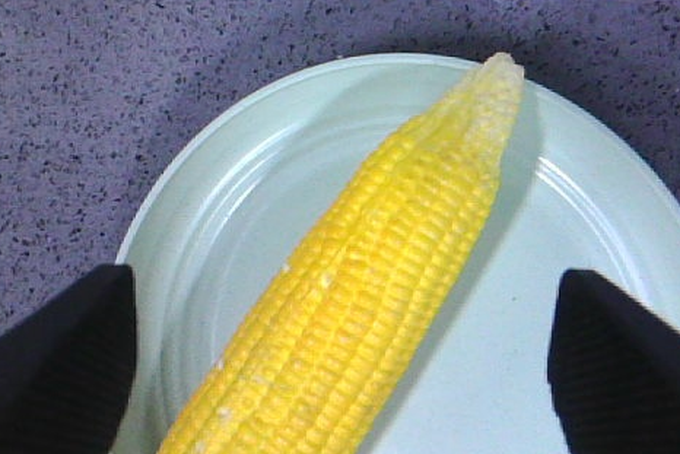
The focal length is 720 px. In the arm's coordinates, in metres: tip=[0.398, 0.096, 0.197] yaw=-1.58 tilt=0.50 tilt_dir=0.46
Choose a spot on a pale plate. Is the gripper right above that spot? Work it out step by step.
Pale plate: at (464, 438)
Spot straight below the gripper: (415, 269)
Error right in the picture ≈ 0.011 m
Error up in the picture ≈ -0.053 m
Picture right, in the arm's axes = (cos(yaw), sin(yaw)) = (cos(-1.58), sin(-1.58)) = (-0.009, -1.000)
Picture up, in the arm's axes = (-sin(yaw), cos(yaw)) = (1.000, -0.009)
Move = error right · picture right + error up · picture up = 0.011 · (-0.009, -1.000) + (-0.053) · (1.000, -0.009) = (-0.053, -0.011) m
Target = tip + move = (0.398, 0.096) + (-0.053, -0.011) = (0.345, 0.085) m
Distance to move = √((-0.053)² + (-0.011)²) = 0.054 m
Lined up (within 0.02 m)? 0.054 ≥ 0.02, so no
